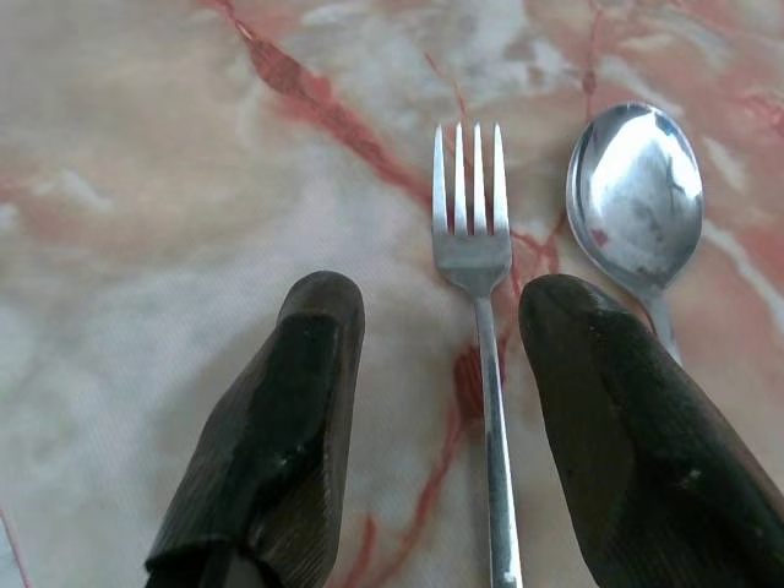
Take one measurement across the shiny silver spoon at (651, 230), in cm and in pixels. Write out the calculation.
Physical span ≈ 3.6 cm
Edges: (569, 217), (698, 238)
Span in pixels = √((698 - 569)² + (238 - 217)²) = 131 px
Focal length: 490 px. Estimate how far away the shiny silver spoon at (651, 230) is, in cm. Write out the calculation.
Distance from the camera = focal length × physical span / span in pixels = 490 × 3.6 / 131 = 13.5 cm
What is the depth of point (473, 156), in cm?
16.1
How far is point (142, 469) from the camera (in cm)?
11.8
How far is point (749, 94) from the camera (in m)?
0.174
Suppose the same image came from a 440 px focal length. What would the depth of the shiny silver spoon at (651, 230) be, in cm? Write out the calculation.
Distance from the camera = focal length × physical span / span in pixels = 440 × 3.6 / 131 = 12.1 cm
